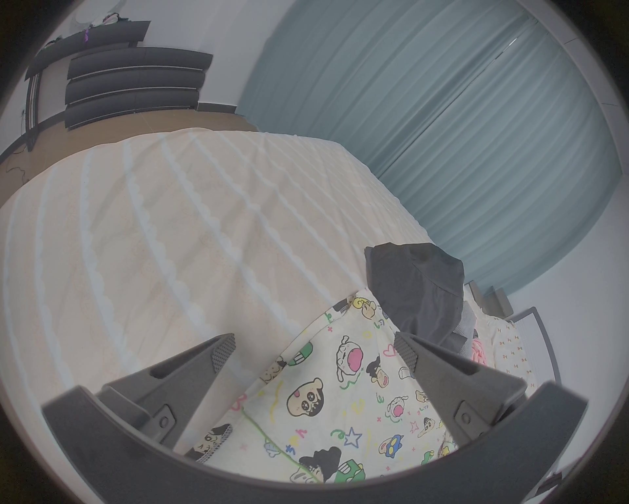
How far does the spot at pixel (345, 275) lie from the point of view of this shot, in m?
0.294 meters
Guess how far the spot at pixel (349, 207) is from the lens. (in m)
0.463 meters
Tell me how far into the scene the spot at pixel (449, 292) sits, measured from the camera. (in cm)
24.6 centimeters
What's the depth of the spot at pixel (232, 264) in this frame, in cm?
19.1 centimeters
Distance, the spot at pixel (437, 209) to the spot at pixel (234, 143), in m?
1.379 meters
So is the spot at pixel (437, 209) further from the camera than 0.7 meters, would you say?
Yes
